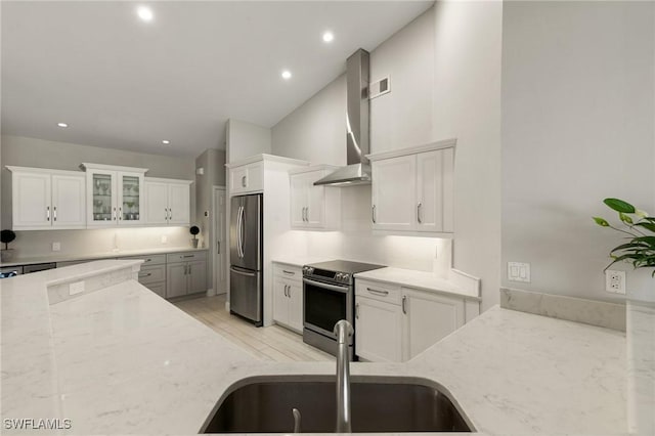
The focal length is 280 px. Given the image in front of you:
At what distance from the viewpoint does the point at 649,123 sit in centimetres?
125

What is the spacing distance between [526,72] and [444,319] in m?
1.81

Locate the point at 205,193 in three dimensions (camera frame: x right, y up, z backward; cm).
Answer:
(-244, 48, -562)

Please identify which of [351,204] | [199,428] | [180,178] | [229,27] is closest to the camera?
[199,428]

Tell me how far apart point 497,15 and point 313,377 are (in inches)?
96.3

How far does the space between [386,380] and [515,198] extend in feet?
4.19

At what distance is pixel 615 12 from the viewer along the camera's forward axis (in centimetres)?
132

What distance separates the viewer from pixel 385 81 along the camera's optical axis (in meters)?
3.42

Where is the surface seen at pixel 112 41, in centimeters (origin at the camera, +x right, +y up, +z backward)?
(-217, 178, -285)

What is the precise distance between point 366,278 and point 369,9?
8.99 ft

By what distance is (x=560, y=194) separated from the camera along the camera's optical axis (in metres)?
1.46

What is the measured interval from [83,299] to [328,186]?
2675 mm

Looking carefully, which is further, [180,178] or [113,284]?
[180,178]

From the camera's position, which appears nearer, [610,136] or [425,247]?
[610,136]

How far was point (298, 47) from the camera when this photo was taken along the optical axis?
10.9 ft

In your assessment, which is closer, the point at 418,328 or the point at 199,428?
the point at 199,428

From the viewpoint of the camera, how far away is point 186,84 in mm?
3617

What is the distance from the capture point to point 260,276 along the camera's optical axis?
12.8 feet

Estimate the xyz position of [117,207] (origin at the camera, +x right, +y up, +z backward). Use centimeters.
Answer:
(-351, 18, -471)

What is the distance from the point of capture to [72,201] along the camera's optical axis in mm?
4297

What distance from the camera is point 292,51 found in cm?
337

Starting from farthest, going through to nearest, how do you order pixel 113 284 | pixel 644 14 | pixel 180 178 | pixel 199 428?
pixel 180 178 → pixel 113 284 → pixel 644 14 → pixel 199 428

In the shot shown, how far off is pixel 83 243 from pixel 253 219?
3.19m
